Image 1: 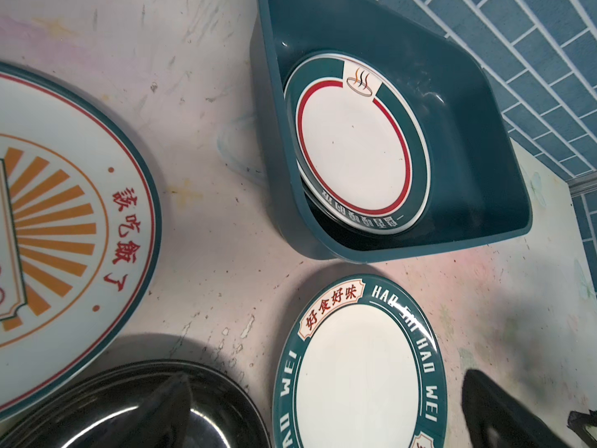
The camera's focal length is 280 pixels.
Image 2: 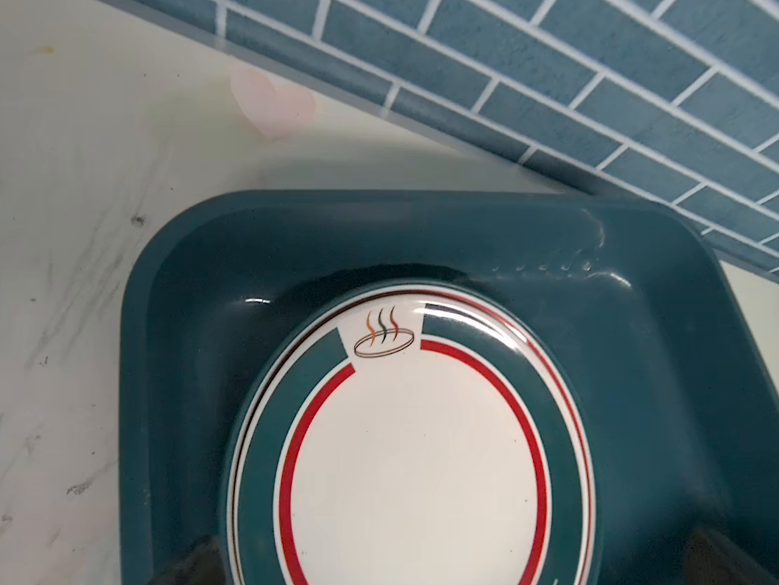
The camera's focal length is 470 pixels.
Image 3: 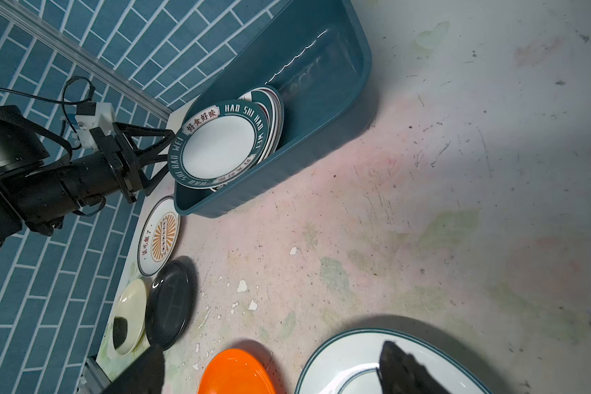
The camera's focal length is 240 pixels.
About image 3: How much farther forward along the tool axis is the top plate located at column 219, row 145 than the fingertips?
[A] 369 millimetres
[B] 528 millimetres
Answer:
A
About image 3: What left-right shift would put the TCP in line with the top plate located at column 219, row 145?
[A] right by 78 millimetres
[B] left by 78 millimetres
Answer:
B
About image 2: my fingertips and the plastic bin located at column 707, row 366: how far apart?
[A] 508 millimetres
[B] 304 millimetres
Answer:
B
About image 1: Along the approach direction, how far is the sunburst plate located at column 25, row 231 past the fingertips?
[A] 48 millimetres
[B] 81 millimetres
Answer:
B
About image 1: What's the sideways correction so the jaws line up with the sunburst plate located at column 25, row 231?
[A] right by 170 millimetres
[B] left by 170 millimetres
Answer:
B
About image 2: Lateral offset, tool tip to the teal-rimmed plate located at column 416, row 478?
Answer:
Left by 17 millimetres.
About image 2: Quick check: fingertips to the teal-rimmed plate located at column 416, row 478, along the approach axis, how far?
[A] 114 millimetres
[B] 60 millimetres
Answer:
A
